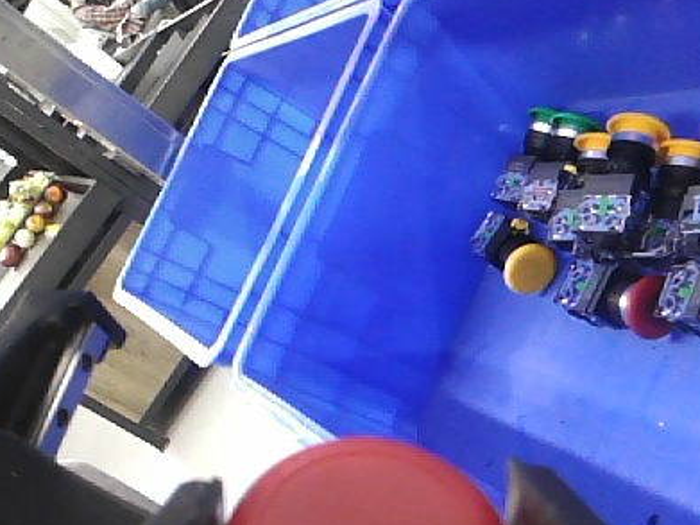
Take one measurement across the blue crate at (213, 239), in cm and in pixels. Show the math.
True size ≈ 31.6 cm
Edges: (166, 336), (315, 22)
Size in the image = √((315 − 166)² + (336 − 22)²) = 348 px
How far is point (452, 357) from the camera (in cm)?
68.7
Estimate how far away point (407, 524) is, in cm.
11.2
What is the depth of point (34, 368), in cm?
19.0
